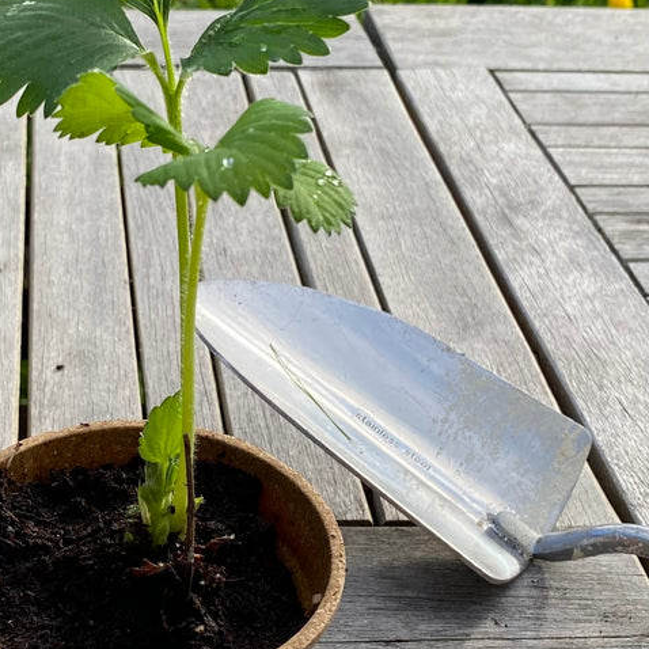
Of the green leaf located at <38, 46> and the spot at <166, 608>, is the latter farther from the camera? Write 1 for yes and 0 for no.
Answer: 1
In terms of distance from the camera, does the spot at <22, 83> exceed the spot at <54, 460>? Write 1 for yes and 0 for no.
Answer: 0
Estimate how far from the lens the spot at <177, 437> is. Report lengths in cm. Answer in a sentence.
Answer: Its depth is about 54.6 centimetres.
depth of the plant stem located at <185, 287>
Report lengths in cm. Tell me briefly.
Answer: Around 52.8 centimetres.
